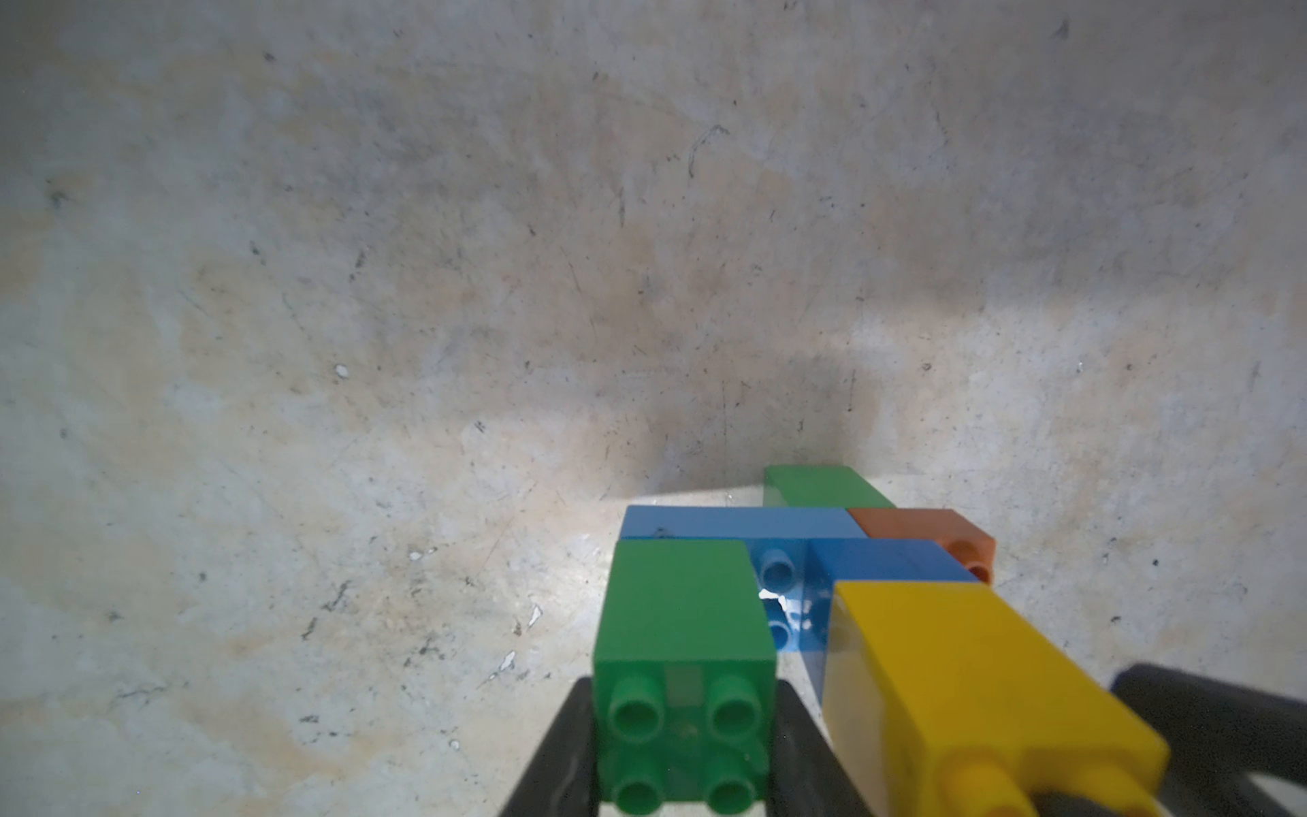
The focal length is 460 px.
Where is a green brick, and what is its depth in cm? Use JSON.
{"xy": [683, 645], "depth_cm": 7.0}
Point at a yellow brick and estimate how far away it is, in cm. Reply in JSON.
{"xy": [969, 722], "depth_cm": 5.8}
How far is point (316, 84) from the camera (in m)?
0.128
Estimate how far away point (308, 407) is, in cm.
14.7
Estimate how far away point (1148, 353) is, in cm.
16.9
